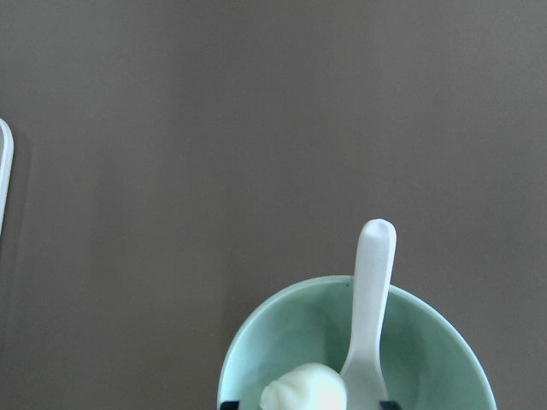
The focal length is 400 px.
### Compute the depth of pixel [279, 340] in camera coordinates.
about 23.1 cm

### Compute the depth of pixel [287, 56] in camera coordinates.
about 29.0 cm

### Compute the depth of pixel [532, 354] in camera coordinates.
about 22.0 cm

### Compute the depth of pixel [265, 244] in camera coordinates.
about 27.3 cm

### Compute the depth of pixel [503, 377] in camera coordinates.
about 22.2 cm

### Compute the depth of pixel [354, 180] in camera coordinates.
about 26.3 cm

